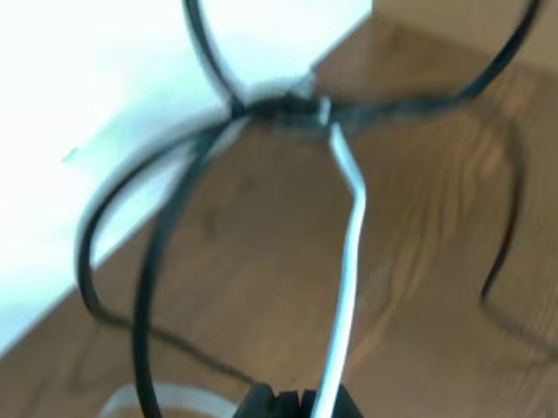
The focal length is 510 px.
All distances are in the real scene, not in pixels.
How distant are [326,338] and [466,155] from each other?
0.348 m

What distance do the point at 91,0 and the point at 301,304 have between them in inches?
15.31

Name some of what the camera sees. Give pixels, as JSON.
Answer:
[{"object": "white cable", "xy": [347, 266]}]

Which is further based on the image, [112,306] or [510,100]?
[510,100]

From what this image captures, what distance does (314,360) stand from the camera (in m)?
0.557

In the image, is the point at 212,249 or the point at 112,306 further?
the point at 212,249

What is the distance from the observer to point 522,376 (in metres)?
0.525

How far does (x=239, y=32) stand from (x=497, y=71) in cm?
41.8

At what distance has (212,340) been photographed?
1.915 ft

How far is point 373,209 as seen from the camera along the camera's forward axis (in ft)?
2.235

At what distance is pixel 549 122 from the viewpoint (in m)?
0.755

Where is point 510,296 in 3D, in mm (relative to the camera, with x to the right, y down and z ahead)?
(272, 103, 584)

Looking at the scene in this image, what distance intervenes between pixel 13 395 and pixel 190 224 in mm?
287

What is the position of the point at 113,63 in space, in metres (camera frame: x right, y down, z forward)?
(-0.175, -0.154, 0.554)

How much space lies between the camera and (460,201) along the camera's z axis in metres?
0.678

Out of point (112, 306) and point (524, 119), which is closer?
point (112, 306)

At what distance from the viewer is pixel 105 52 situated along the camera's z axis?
54.1 cm

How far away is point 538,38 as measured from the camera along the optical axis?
31.71 inches
